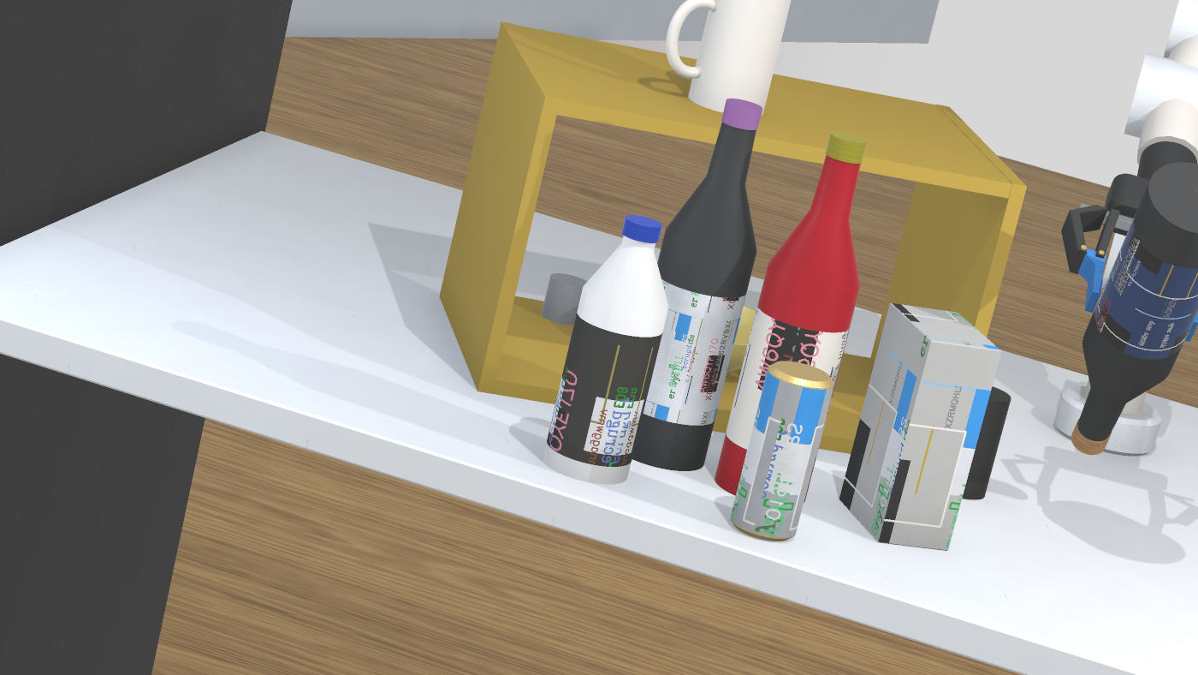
the point at (214, 594) camera depth:
4.36 meters
the bottle at (702, 301) camera distance:
3.05 meters
estimated depth of the point at (704, 214):
3.04 meters
the box at (919, 427) distance from viewpoint:
3.01 meters
the mug at (731, 50) observed depth:
3.19 meters
